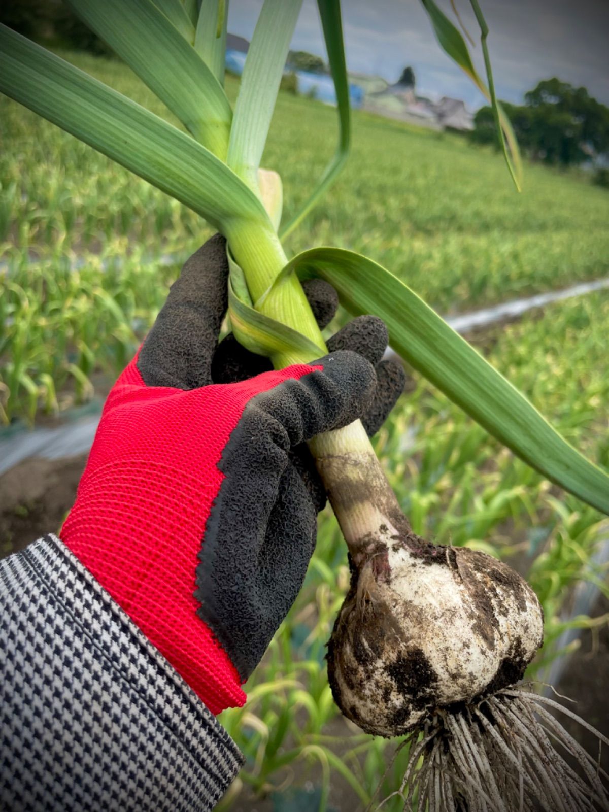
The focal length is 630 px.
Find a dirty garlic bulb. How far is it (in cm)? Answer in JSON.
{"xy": [428, 633], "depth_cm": 21.1}
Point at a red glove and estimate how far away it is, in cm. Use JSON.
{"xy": [210, 487], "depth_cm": 20.0}
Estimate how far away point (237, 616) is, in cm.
19.6
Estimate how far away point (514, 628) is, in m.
0.221
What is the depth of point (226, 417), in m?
0.211
